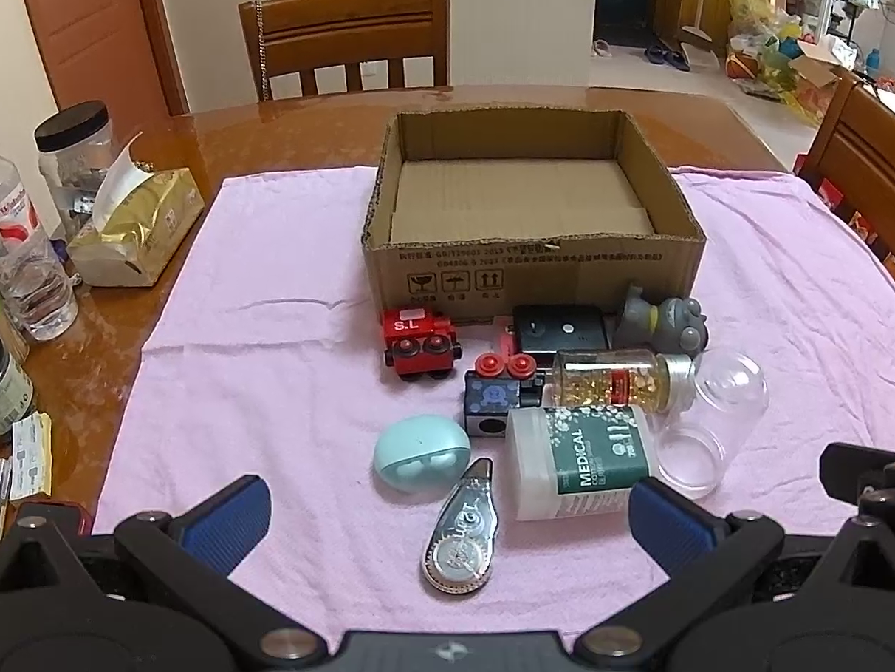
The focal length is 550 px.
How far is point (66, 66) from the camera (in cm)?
128.0
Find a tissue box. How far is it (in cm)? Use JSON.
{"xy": [136, 231], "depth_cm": 44.6}
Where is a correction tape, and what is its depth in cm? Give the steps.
Position in the image: (461, 538)
Edges: (439, 517), (496, 536)
Size in the image = sqrt((496 - 439)**2 + (536 - 517)**2) = 60 px
True size ~ 3.5 cm
Distance from the camera = focal length * true size / size in the image = 550 * 3.5 / 60 = 32.1 cm
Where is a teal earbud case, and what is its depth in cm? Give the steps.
Position in the image: (422, 451)
Edges: (374, 454), (470, 454)
Size in the image = 470 - 374 = 96 px
True size ~ 5.9 cm
Distance from the camera = focal length * true size / size in the image = 550 * 5.9 / 96 = 33.8 cm
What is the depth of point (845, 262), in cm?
46.5
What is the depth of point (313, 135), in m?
0.657
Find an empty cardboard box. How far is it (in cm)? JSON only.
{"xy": [535, 253], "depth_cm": 37.3}
